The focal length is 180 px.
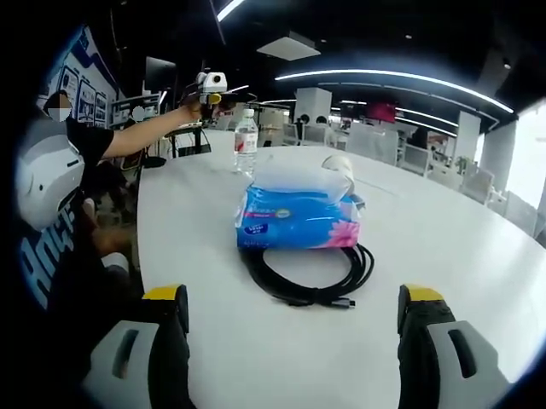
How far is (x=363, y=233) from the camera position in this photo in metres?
0.27

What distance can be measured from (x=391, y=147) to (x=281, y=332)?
1.65 m

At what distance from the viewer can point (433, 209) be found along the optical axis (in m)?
0.39

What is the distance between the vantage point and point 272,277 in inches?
6.58

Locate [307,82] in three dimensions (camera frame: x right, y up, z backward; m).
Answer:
(0.487, 3.270, -3.877)

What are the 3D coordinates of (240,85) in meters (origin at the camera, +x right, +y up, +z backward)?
(-1.314, 3.305, -3.957)

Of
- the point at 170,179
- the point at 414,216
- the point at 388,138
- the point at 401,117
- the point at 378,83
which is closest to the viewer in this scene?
the point at 414,216

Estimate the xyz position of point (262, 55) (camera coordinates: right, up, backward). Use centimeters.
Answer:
(-54.7, 314.4, -273.2)

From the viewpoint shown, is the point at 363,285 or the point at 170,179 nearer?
the point at 363,285

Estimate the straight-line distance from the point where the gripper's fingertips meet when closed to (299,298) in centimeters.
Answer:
3.6

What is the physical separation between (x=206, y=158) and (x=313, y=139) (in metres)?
2.74

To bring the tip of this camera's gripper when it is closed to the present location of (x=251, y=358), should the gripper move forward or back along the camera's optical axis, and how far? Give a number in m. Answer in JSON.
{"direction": "back", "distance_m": 0.030}

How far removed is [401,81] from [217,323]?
171.01 inches

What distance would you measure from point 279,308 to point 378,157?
1592 mm

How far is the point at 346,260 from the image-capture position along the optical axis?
210 mm

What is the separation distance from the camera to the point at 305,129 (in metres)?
3.11

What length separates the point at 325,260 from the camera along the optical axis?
207mm

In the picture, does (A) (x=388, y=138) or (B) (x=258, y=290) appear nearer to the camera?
(B) (x=258, y=290)

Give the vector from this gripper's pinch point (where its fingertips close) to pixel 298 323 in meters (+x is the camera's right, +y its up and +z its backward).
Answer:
(-0.003, -0.043, -0.004)

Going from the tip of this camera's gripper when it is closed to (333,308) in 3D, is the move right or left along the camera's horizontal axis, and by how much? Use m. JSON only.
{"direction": "right", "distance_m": 0.031}

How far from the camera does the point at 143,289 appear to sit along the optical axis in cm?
12.8

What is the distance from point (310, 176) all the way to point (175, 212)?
235mm

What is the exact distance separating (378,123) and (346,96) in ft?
7.00

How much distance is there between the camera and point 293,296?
15.3 centimetres

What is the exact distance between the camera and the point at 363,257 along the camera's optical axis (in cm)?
20.3

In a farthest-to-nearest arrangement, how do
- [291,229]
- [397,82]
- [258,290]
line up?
[397,82], [291,229], [258,290]

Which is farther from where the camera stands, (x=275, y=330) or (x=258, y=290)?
(x=258, y=290)
